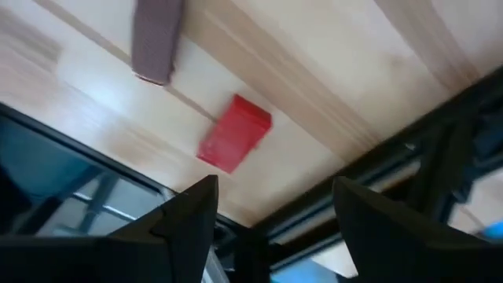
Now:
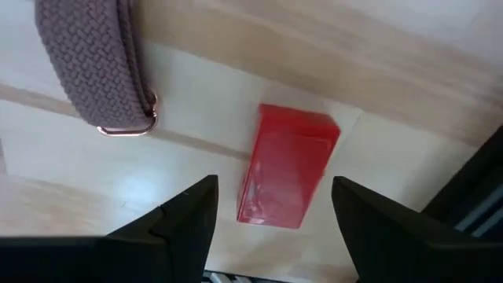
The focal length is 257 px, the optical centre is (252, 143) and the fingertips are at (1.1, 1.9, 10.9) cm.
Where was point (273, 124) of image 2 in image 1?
[237, 109]
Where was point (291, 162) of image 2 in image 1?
[240, 134]
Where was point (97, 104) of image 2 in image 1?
[144, 62]
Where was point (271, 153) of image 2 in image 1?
[231, 125]
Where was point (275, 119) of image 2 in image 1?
[239, 106]
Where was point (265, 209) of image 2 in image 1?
[215, 155]
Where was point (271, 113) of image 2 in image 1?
[239, 102]
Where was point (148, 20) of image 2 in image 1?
[188, 24]
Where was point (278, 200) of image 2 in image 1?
[225, 153]
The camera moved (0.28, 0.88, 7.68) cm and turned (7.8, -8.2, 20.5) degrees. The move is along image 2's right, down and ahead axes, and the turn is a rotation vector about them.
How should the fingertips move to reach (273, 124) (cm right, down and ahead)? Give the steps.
Same point in image 1: (237, 109)
Lens distortion: small
With the camera's turn undone = (237, 109) rotated by (-7.8, 8.2, -20.5) degrees = (268, 144)
Disparity in y = 144 - 124 = 20 px
Pixels from centre = 144 - 143 = 1 px
Depth = (focal length * move down - pixels from centre * move ahead) / disparity = (257 * 0.88 - 1 * 7.68) / 20 = (226.16 - 7.68) / 20 = 218.48 / 20 = 10.9 cm
Right of the camera = (x - centre x) * depth / focal length = (273 - 252) * 10.9 / 257 = 0.9 cm
Down from the camera = (y - centre y) * depth / focal length = (124 - 143) * 10.9 / 257 = -0.8 cm
Offset = (right, down, depth) - fingertips = (0.9, -0.8, 10.9) - (1.1, 1.9, 10.9) = (-0.2, -2.7, 0.0) cm
Would closing now pinch that exact spot? no
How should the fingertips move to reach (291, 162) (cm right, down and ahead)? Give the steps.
Same point in image 1: (240, 134)
Lens distortion: small, but the parallax is too slight for a reliable depth
Depth: about 11.3 cm
Right of the camera = (x - centre x) * depth / focal length = (291 - 252) * 11.3 / 257 = 1.7 cm
Down from the camera = (y - centre y) * depth / focal length = (162 - 143) * 11.3 / 257 = 0.8 cm
Offset = (right, down, depth) - fingertips = (1.7, 0.8, 11.3) - (1.1, 1.9, 10.9) = (0.6, -1.1, 0.4) cm
Would closing now pinch that exact spot? maybe
